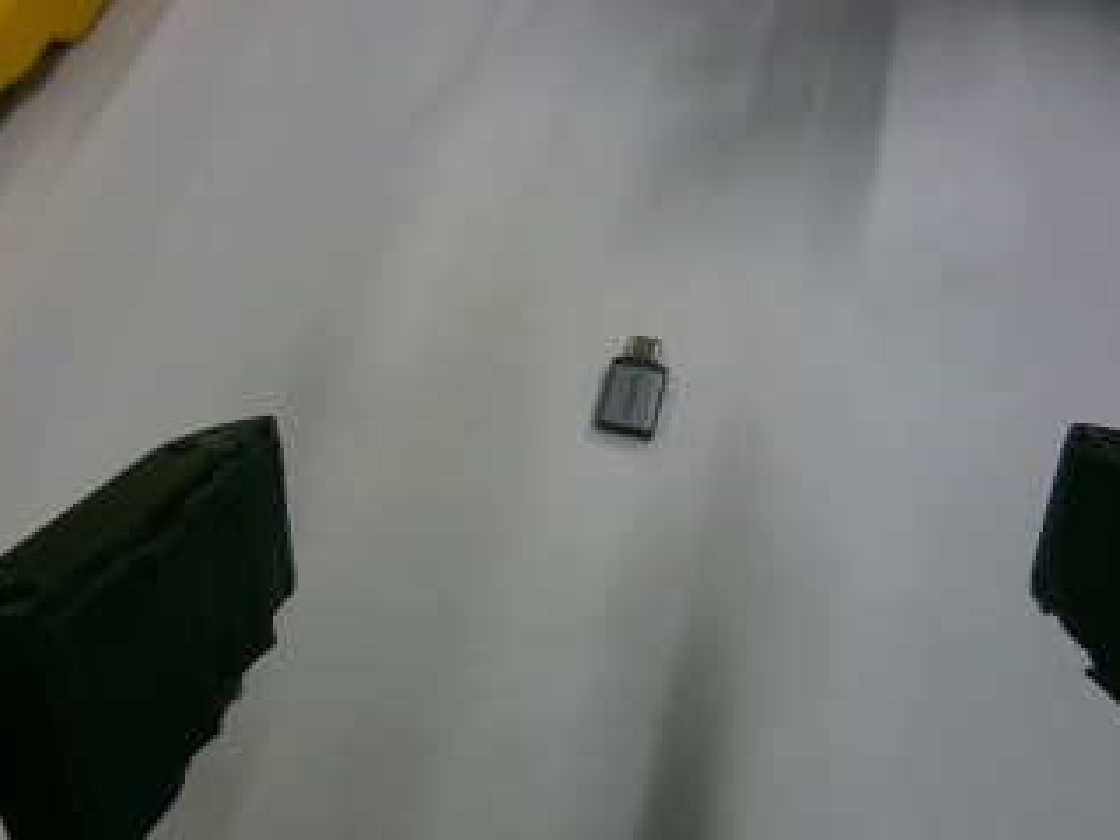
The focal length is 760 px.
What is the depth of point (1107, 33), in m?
0.245
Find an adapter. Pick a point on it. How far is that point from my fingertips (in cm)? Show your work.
Where the fingertips would meet: at (656, 471), depth ≈ 11.4 cm
Adapter: at (638, 393), depth ≈ 18.9 cm
Forward = object depth − fingertip depth = 18.9 − 11.4 = 7.5 cm
Right of the fingertips ≈ 0.2 cm
Down from the fingertips ≈ -1.4 cm
Straight-line distance = √(forward² + right² + down²) = √(7.5² + 0.2² + (-1.4)²) = 7.6 cm
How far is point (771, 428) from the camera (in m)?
0.191
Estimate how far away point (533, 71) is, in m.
0.241
